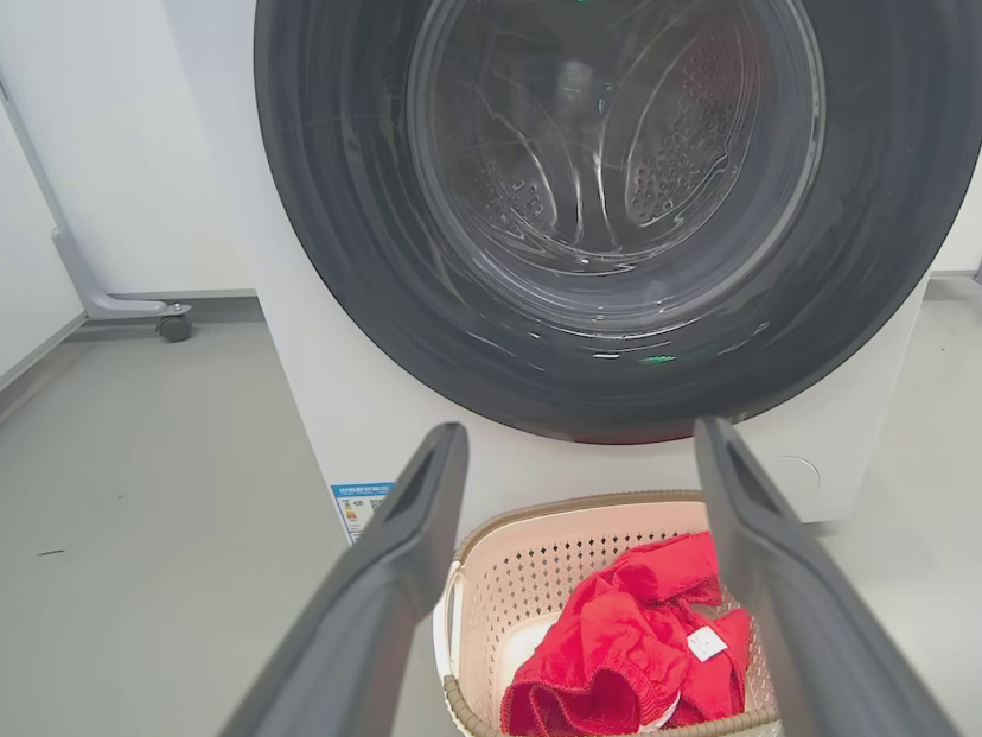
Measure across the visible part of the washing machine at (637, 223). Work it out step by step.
Real span ≈ 50.4 cm
Edges: (230, 223), (950, 223)
Apparent span = 950 − 230 = 720 px
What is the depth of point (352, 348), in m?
0.487
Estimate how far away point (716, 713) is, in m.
0.408
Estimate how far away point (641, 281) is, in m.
0.502
